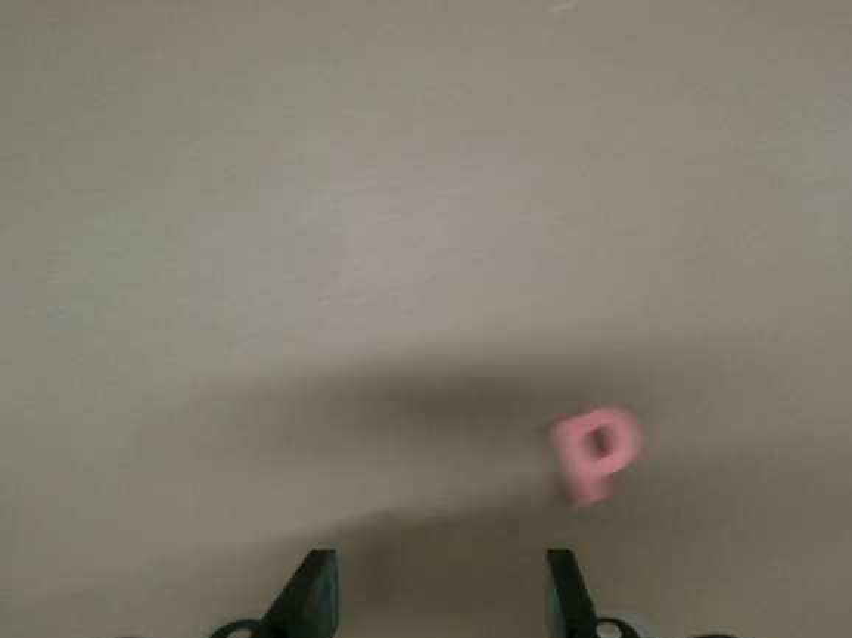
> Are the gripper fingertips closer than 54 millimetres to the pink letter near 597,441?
No
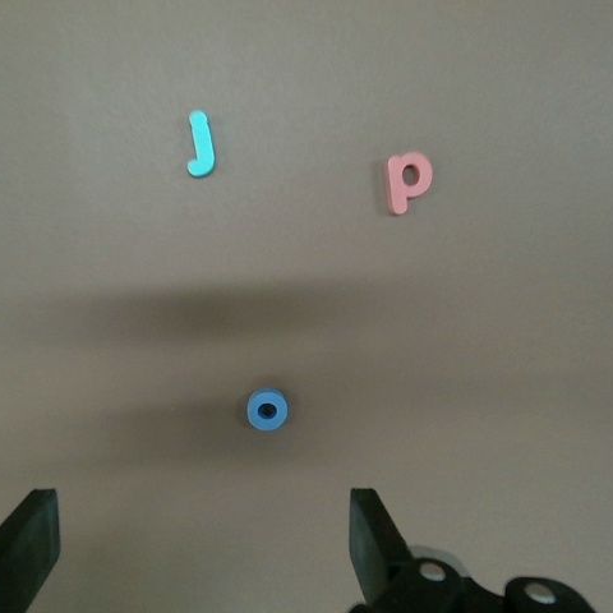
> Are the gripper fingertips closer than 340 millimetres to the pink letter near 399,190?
Yes
